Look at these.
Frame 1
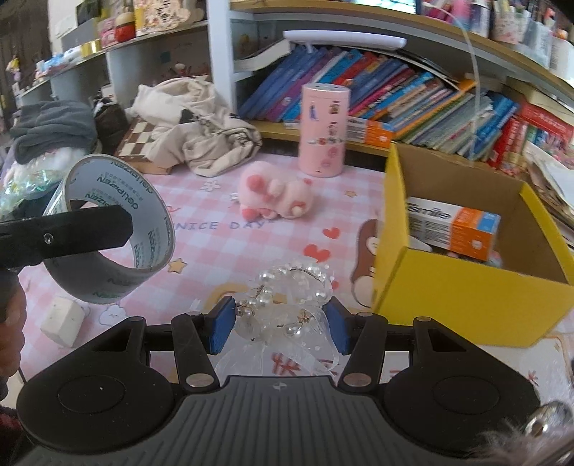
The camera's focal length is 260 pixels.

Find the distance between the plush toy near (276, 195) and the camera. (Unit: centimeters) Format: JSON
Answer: {"result_cm": 34.9}
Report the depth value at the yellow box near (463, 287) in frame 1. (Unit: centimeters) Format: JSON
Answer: {"result_cm": 17.9}
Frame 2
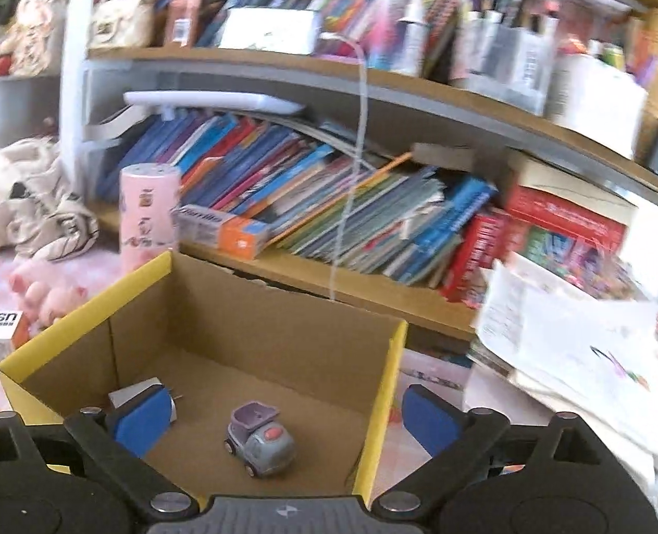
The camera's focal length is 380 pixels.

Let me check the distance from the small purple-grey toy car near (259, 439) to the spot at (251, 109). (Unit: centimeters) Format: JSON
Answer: {"result_cm": 37.2}
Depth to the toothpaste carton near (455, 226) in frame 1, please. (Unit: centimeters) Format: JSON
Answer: {"result_cm": 27.3}
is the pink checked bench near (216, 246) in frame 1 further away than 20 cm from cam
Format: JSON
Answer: {"result": true}
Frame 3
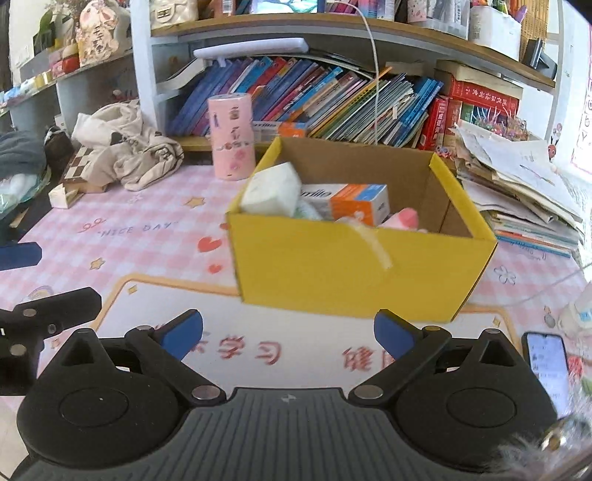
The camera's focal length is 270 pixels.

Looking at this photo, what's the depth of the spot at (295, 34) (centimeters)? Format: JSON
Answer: {"result_cm": 51.7}
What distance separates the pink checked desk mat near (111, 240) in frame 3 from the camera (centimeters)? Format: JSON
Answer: {"result_cm": 38.2}
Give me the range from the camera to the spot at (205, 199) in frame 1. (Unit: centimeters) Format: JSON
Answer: {"result_cm": 43.1}
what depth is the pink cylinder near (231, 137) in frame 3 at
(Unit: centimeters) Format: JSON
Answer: {"result_cm": 46.7}
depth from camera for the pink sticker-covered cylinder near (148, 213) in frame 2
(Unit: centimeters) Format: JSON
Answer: {"result_cm": 44.8}
